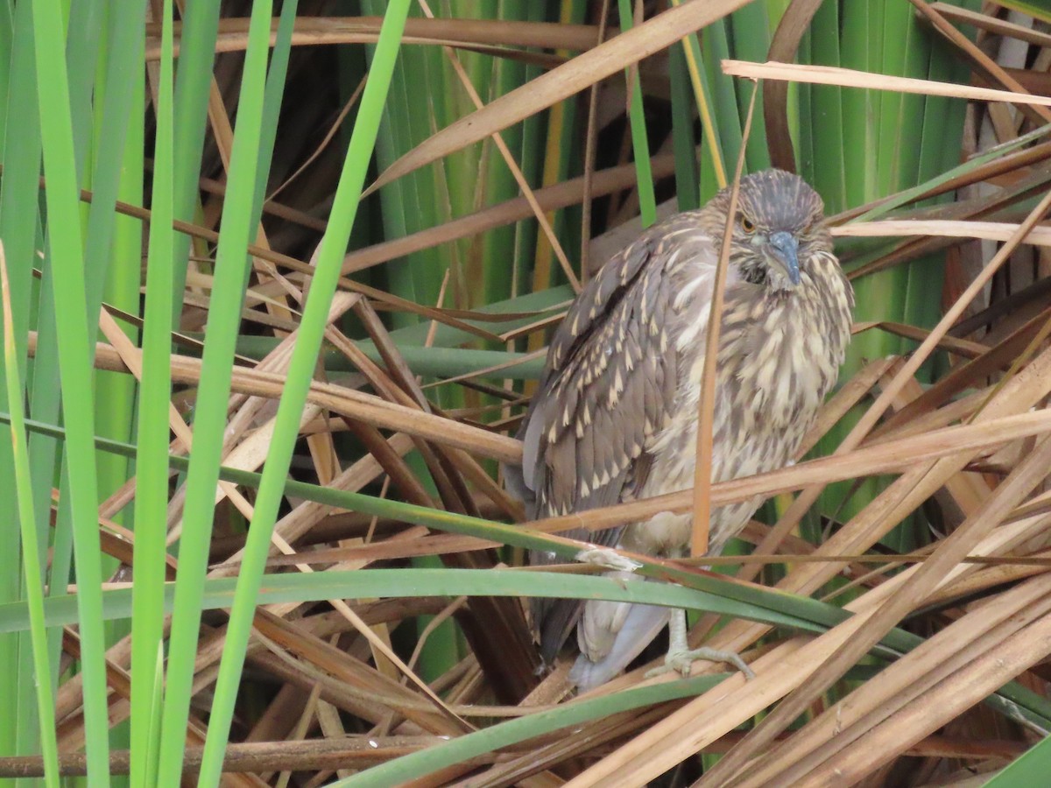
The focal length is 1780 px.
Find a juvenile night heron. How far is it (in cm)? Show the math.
Location: (655, 392)
Edges: (546, 661), (789, 173)
Size in the image = √((789 - 546)² + (661 - 173)²) = 545 px
True size ≈ 44.9 cm
Depth = focal length × true size / size in the image = 1780 × 44.9 / 545 = 146.6 cm
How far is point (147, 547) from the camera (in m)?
0.815
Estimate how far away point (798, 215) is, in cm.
134.2
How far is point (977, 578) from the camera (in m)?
1.128
